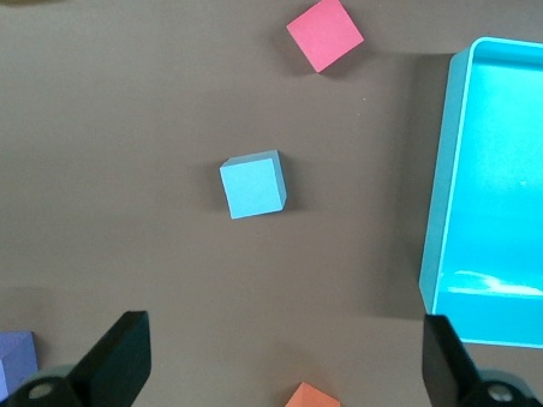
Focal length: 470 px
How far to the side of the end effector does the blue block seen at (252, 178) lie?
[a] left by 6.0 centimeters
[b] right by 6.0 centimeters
a
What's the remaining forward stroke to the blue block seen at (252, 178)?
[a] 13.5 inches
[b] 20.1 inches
a
